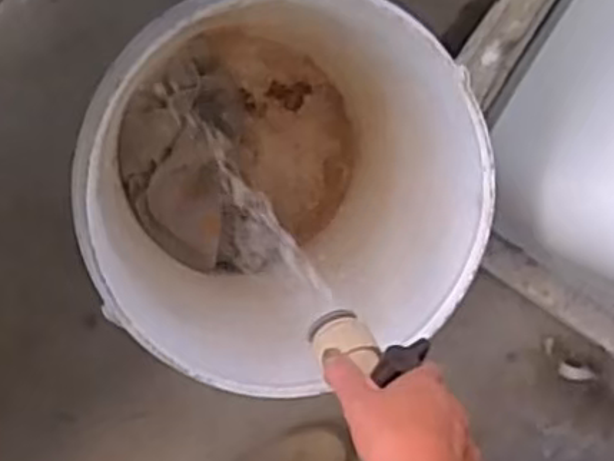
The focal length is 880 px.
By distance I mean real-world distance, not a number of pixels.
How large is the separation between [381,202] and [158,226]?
9.54 inches

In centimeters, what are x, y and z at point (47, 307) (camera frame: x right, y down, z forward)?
(-31.0, 9.1, 101.9)

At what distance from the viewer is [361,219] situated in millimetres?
934

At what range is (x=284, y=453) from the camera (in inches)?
42.37

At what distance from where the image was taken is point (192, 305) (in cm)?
84.1

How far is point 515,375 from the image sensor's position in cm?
114.5

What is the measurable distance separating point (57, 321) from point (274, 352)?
0.37 m

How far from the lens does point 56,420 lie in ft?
3.46

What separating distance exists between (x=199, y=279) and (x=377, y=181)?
0.21 meters

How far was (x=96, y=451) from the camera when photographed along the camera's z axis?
1073mm

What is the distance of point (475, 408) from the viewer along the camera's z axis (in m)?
1.13

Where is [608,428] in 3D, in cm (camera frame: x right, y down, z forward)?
(37.1, 24.8, 114.5)

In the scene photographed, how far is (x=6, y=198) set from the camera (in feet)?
3.20

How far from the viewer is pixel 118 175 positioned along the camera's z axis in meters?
0.95

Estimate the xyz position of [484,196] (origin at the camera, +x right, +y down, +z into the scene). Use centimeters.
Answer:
(13.1, -2.5, 68.7)
